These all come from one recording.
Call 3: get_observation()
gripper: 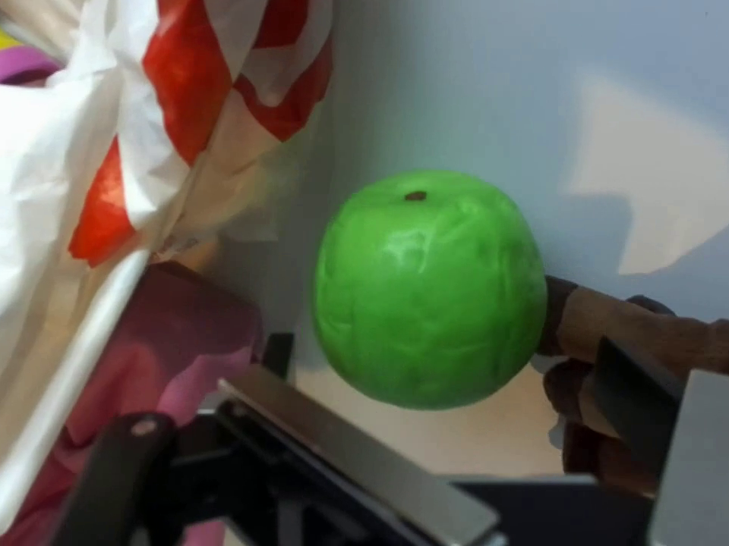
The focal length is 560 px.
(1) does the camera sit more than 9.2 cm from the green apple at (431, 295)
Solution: Yes
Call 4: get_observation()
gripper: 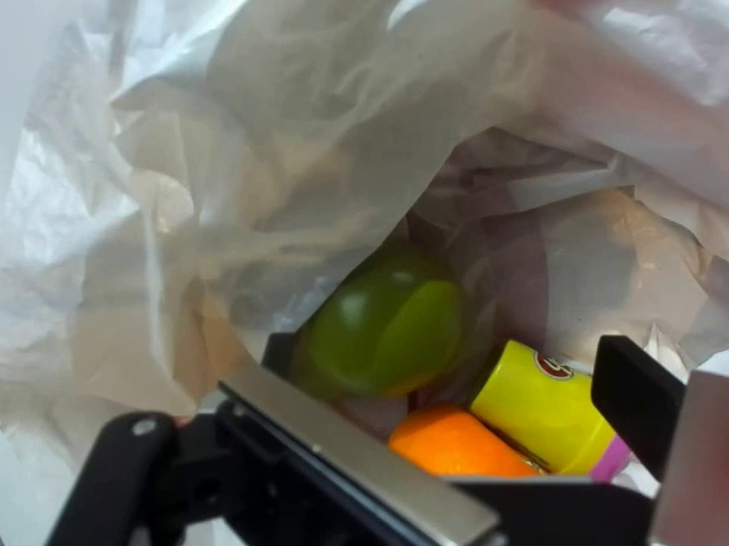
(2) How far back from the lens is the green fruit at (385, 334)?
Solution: Roughly 20.1 cm
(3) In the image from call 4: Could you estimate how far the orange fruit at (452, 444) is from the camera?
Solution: Roughly 22.6 cm
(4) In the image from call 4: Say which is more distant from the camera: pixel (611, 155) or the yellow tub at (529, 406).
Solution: The yellow tub at (529, 406)
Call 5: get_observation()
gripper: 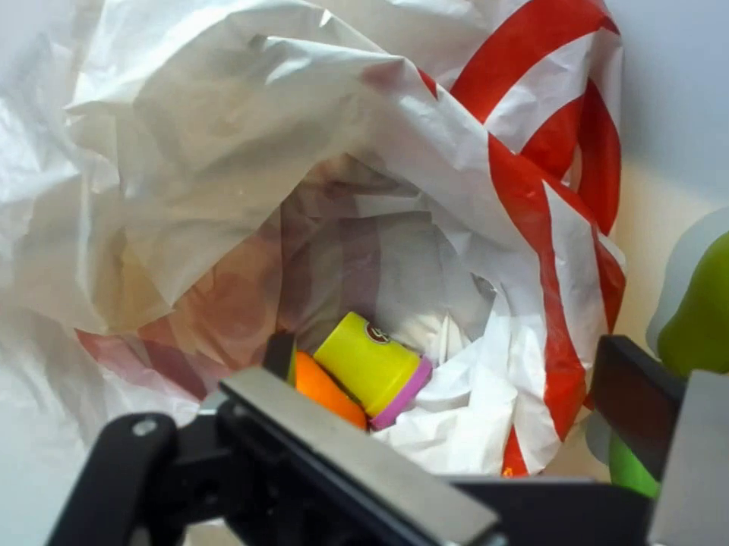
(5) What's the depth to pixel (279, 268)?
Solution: Roughly 33.7 cm
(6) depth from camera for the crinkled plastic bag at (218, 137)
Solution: Roughly 23.7 cm
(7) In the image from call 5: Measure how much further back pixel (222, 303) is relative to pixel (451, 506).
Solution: Roughly 26.6 cm
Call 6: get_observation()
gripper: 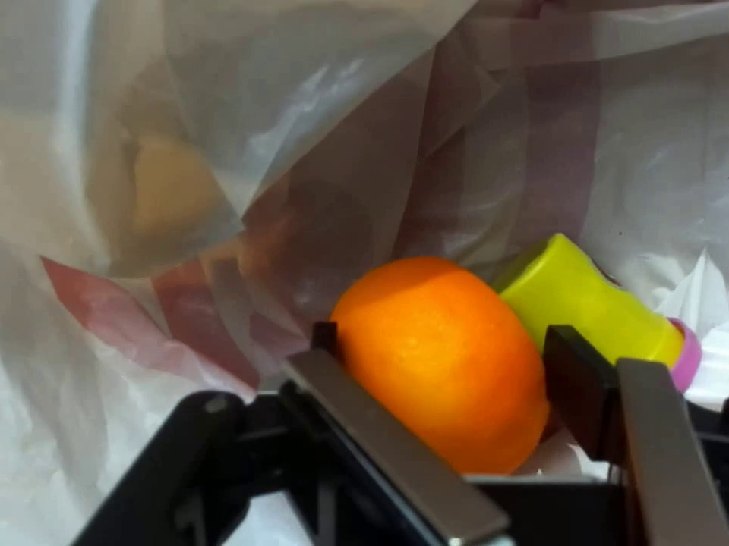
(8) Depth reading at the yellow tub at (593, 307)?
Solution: Roughly 17.0 cm
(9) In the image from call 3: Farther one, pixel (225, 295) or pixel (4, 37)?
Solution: Pixel (225, 295)
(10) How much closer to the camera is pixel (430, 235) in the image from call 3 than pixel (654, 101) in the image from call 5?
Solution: 12.9 cm
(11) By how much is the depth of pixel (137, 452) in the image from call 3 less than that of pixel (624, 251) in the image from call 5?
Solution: 21.4 cm
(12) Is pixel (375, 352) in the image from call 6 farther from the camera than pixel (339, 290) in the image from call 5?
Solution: No
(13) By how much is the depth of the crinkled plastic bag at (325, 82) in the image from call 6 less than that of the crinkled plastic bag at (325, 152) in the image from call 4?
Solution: 3.0 cm
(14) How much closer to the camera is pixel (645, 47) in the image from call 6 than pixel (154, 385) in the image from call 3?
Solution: 5.2 cm
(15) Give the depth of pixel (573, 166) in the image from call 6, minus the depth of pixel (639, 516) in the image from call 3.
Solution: 11.1 cm
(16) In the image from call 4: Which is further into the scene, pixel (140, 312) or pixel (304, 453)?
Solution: Pixel (140, 312)
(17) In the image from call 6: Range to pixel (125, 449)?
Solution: Roughly 19.1 cm
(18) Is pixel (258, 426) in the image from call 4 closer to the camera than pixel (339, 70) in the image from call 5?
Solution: Yes
